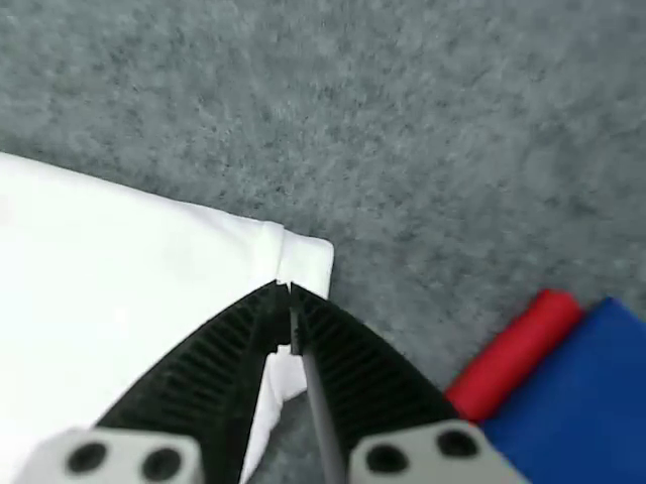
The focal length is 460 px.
Q1. Give the depth of the spot at (90,464) relative to the camera. Measure in m. Digits only.
A1. 0.072

Q2. Camera-to-red shirt at (510,348) range, in m? Digits only.
A2. 0.181

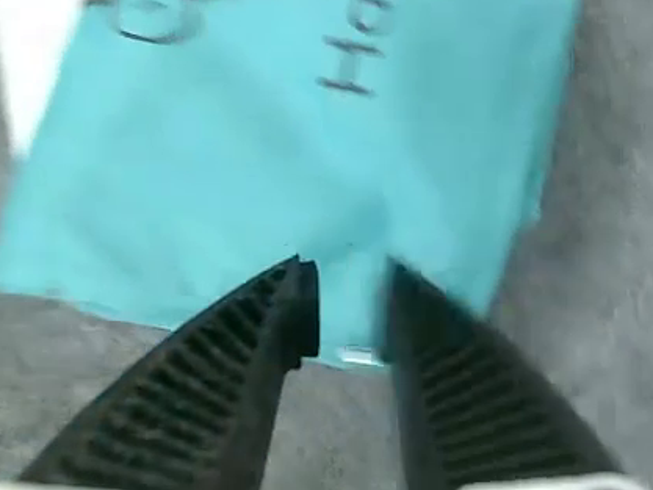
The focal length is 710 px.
Q3. Give the depth of the teal shirt at (279,118) relative to the camera. Measure in m. Digits only.
A3. 0.226

Q4. Camera-to-spot at (378,163) range, in m? Digits only.
A4. 0.224

